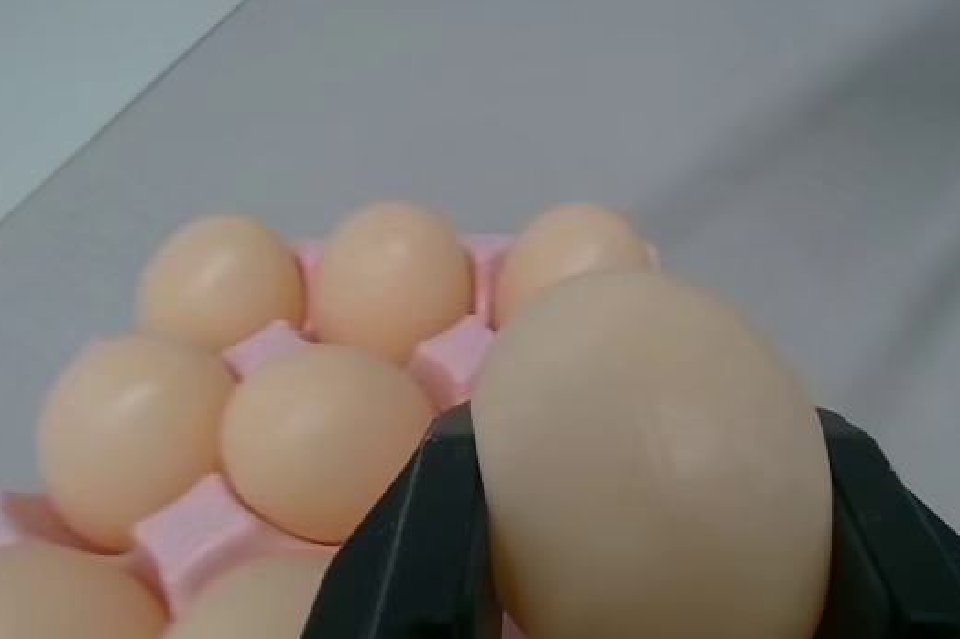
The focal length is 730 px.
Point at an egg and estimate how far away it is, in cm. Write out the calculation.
Location: (654, 453)
Edge pixels: (491, 516), (827, 469)
Size in pixels = sqrt((827 - 491)^2 + (516 - 469)^2) = 339 px
Physical size ≈ 3.4 cm
Depth = focal length * physical size / size in pixels = 730 * 3.4 / 339 = 7.3 cm
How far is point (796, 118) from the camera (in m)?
0.278
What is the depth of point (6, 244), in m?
0.244
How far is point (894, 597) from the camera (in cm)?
6.2
